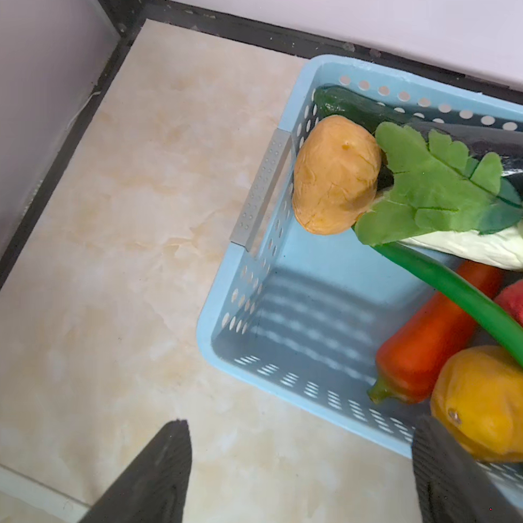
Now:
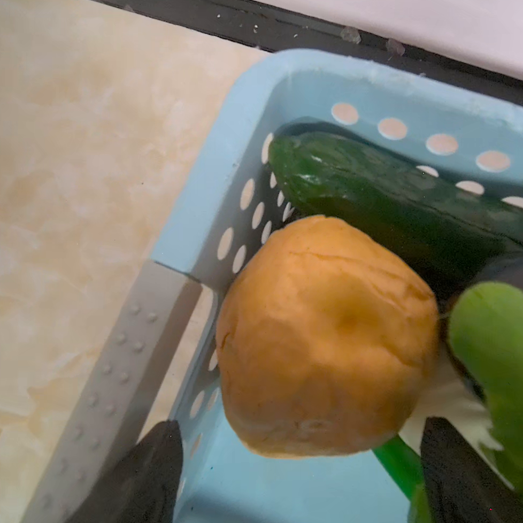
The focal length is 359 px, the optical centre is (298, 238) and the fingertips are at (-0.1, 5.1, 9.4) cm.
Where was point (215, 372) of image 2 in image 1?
[291, 194]
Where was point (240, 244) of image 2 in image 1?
[302, 135]
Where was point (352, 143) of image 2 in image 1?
[348, 92]
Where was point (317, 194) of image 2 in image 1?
[333, 111]
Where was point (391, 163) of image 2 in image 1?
[364, 100]
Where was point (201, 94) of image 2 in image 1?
[266, 82]
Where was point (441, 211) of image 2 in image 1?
[384, 116]
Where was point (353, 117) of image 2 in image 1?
[348, 81]
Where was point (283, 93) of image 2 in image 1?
[320, 72]
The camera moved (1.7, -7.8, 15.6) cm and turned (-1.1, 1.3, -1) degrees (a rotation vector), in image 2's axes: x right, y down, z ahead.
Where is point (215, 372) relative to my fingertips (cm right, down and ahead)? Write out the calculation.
In image 1: (291, 194)
Lens distortion: small, but non-square pixels can throw off triangulation
Depth ~ 12.2 cm
Right of the camera ~ -2.8 cm
Down from the camera ~ 4.3 cm
From the fingertips = (right, down, depth) - fingertips = (-2.8, 4.3, 12.2) - (-0.1, 5.1, 9.4) = (-2.7, -0.8, 2.8) cm
Between the fingers? no
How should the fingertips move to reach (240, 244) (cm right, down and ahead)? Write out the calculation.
In image 1: (302, 135)
Lens distortion: small, but non-square pixels can throw off triangulation
Depth ~ 10.3 cm
Right of the camera = (x - centre x) * depth / focal length = (240 - 298) * 10.3 / 359 = -1.7 cm
Down from the camera = (y - centre y) * depth / focal length = (244 - 238) * 10.3 / 359 = 0.2 cm
From the fingertips = (right, down, depth) - fingertips = (-1.7, 0.2, 10.3) - (-0.1, 5.1, 9.4) = (-1.6, -4.9, 0.9) cm
Between the fingers? no
